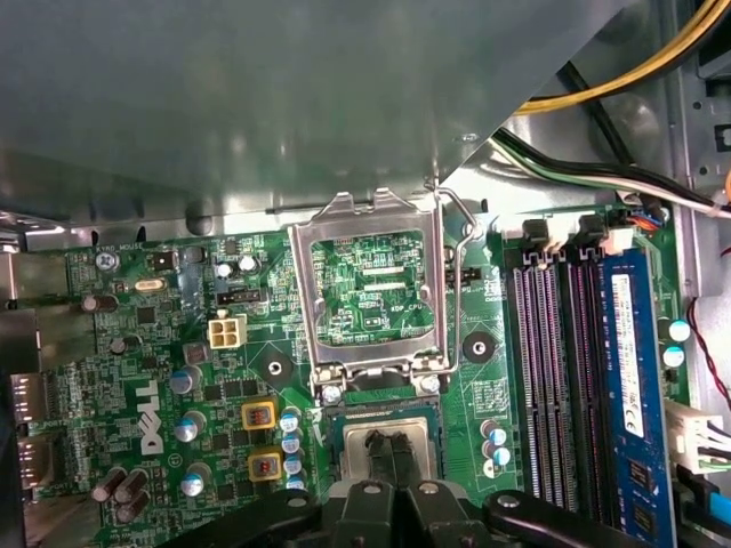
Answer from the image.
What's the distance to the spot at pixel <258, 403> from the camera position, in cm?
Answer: 15.6
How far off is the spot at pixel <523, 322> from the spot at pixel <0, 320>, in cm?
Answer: 16.7
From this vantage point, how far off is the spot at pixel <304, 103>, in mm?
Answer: 73
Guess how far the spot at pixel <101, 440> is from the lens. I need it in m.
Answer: 0.161
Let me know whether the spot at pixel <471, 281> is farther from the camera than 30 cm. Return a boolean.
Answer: false
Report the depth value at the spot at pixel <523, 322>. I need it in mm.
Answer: 166
